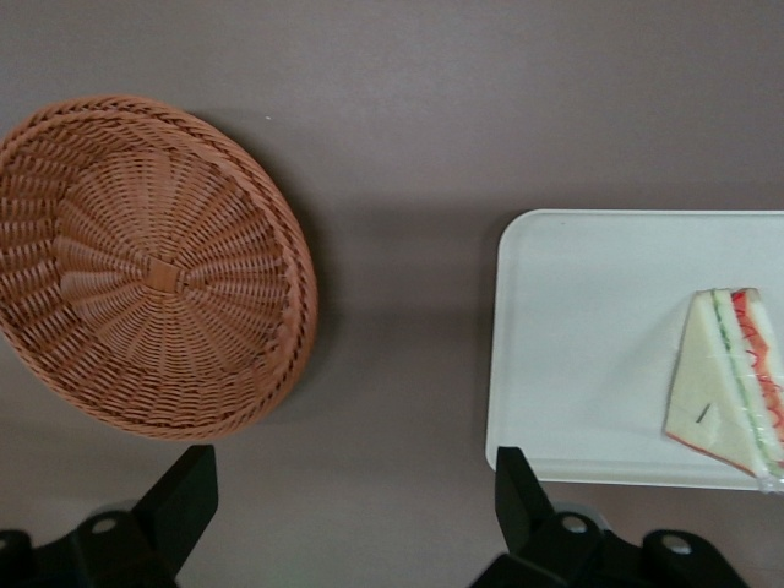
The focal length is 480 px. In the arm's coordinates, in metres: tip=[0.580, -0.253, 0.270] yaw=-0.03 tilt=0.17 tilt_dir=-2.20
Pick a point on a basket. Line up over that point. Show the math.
Basket: at (147, 270)
Spot straight below the gripper: (408, 268)
Offset right in the image ≈ -0.234 m
Offset up in the image ≈ -0.001 m
Image right, in the arm's axes = (cos(yaw), sin(yaw)) = (cos(-0.03), sin(-0.03)) = (1.000, -0.030)
Image up, in the arm's axes = (-sin(yaw), cos(yaw)) = (0.030, 1.000)
Move = offset right × image right + offset up × image up = -0.234 × (1.000, -0.030) + (-0.001) × (0.030, 1.000) = (-0.234, 0.006) m
New position = tip + move = (0.580, -0.253) + (-0.234, 0.006) = (0.346, -0.247) m
Length of the move = √((-0.234)² + 0.006²) = 0.234 m
Lined up to begin with (within 0.02 m)? 0.234 ≥ 0.02, so no
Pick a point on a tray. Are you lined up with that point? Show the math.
Tray: at (588, 330)
Spot straight below the gripper: (408, 268)
Offset right in the image ≈ 0.161 m
Offset up in the image ≈ -0.055 m
Image right, in the arm's axes = (cos(yaw), sin(yaw)) = (cos(-0.03), sin(-0.03)) = (1.000, -0.030)
Image up, in the arm's axes = (-sin(yaw), cos(yaw)) = (0.030, 1.000)
Move = offset right × image right + offset up × image up = 0.161 × (1.000, -0.030) + (-0.055) × (0.030, 1.000) = (0.159, -0.060) m
New position = tip + move = (0.580, -0.253) + (0.159, -0.060) = (0.739, -0.313) m
Length of the move = √(0.159² + (-0.060)²) = 0.170 m
Lined up (within 0.02 m)? 0.170 ≥ 0.02, so no
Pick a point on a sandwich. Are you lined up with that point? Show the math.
Sandwich: at (729, 380)
Spot straight below the gripper: (408, 268)
Offset right in the image ≈ 0.250 m
Offset up in the image ≈ -0.072 m
Image right, in the arm's axes = (cos(yaw), sin(yaw)) = (cos(-0.03), sin(-0.03)) = (1.000, -0.030)
Image up, in the arm's axes = (-sin(yaw), cos(yaw)) = (0.030, 1.000)
Move = offset right × image right + offset up × image up = 0.250 × (1.000, -0.030) + (-0.072) × (0.030, 1.000) = (0.248, -0.079) m
New position = tip + move = (0.580, -0.253) + (0.248, -0.079) = (0.828, -0.332) m
Length of the move = √(0.248² + (-0.079)²) = 0.260 m
Lined up (within 0.02 m)? 0.260 ≥ 0.02, so no
